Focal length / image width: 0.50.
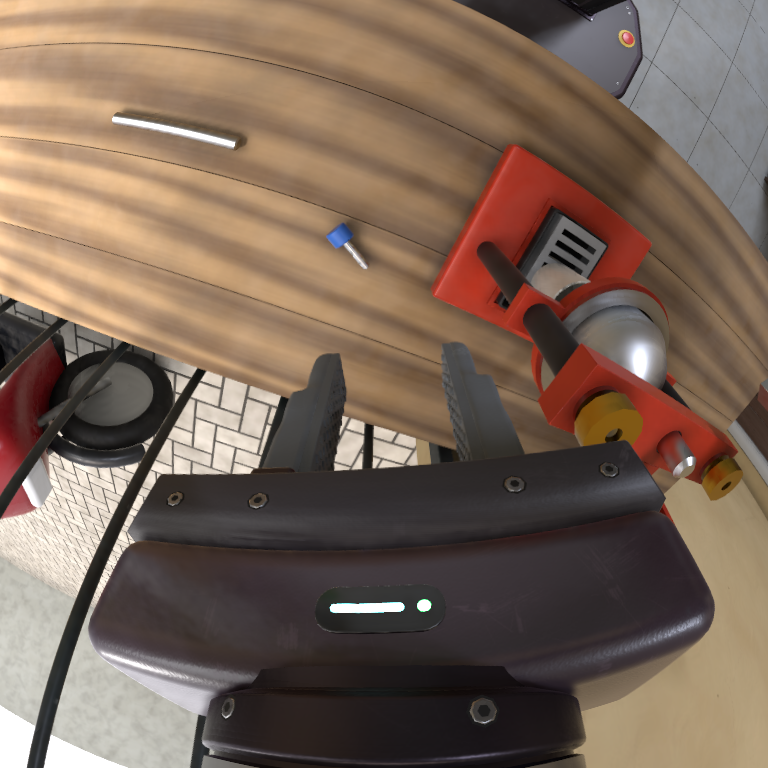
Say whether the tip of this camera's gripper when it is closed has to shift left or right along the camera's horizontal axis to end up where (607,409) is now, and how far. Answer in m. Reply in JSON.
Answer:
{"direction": "right", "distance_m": 0.086}

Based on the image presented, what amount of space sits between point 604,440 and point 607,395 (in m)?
0.019

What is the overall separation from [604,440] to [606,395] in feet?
0.063

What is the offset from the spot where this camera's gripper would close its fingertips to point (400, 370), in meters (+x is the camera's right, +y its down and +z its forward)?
(0.016, -0.009, 0.287)

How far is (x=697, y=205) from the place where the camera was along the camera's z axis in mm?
309

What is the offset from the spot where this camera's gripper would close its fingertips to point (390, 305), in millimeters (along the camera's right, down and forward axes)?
(3, -76, 238)

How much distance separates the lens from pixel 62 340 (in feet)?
3.344

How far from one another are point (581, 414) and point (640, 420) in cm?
2.7

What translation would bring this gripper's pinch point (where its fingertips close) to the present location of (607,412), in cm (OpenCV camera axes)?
(8.5, 1.8, -2.9)

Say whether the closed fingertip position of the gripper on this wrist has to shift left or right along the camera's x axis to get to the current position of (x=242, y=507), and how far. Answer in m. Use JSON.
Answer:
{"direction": "left", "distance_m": 0.032}

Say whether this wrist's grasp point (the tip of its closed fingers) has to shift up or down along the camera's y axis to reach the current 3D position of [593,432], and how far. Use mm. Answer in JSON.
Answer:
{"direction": "down", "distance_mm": 26}

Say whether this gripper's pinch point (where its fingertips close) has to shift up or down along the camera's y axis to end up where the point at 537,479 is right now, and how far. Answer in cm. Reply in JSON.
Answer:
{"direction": "down", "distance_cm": 2.5}

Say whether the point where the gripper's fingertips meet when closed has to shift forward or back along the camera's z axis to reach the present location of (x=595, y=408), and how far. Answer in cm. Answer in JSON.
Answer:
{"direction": "back", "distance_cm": 2.3}

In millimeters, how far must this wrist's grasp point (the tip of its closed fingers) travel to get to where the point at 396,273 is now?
241

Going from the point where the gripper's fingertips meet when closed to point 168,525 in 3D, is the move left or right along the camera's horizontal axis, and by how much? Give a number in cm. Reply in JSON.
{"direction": "left", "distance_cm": 4.8}

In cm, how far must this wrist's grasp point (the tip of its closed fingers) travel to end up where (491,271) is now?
17.7

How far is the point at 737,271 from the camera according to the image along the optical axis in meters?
0.350

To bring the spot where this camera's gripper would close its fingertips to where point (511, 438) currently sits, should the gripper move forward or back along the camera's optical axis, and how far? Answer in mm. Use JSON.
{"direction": "back", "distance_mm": 64}

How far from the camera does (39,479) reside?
2.543ft

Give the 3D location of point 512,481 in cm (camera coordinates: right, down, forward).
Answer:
(2.5, 1.9, 6.9)
